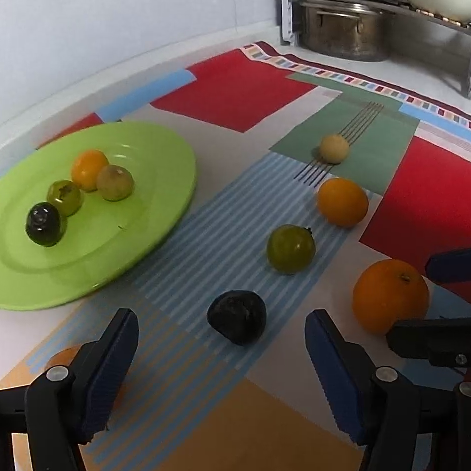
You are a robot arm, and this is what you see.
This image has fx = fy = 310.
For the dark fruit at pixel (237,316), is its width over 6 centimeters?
Nope
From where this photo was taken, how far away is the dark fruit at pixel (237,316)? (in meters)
Roughly 0.136 meters
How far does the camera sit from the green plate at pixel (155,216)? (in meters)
Roughly 0.197 meters
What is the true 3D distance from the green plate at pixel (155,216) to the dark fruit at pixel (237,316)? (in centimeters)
Roughly 9.3 centimeters
